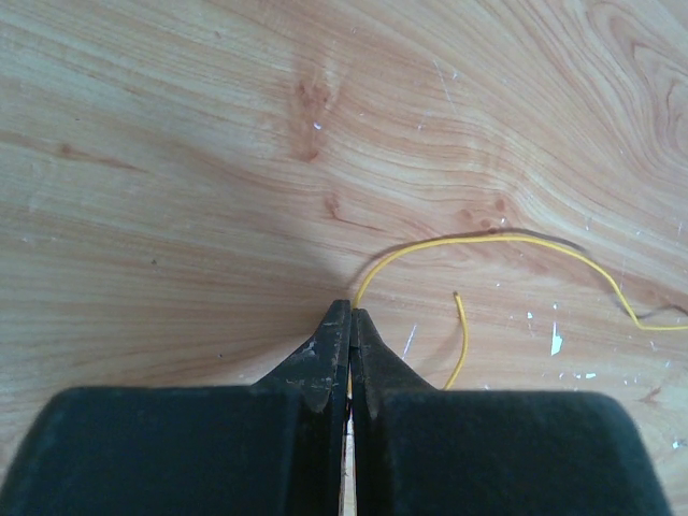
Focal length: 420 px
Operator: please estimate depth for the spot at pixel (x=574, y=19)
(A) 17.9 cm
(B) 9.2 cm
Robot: A
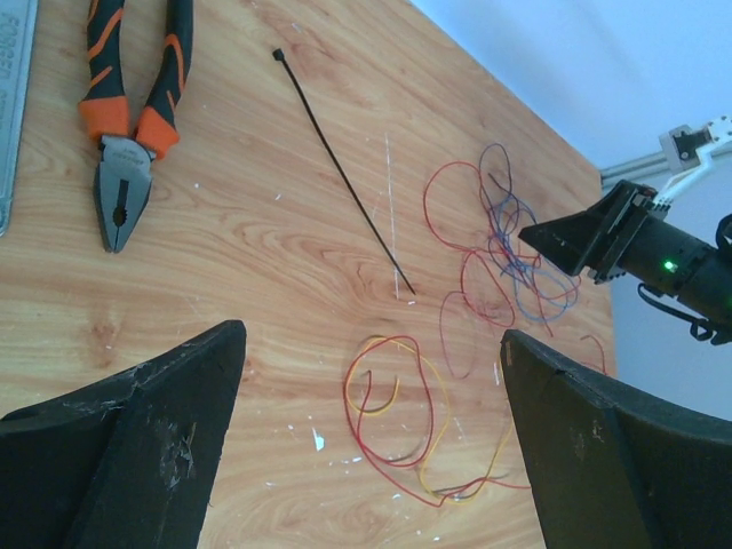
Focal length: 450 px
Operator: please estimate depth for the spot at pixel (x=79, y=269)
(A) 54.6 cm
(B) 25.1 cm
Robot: B
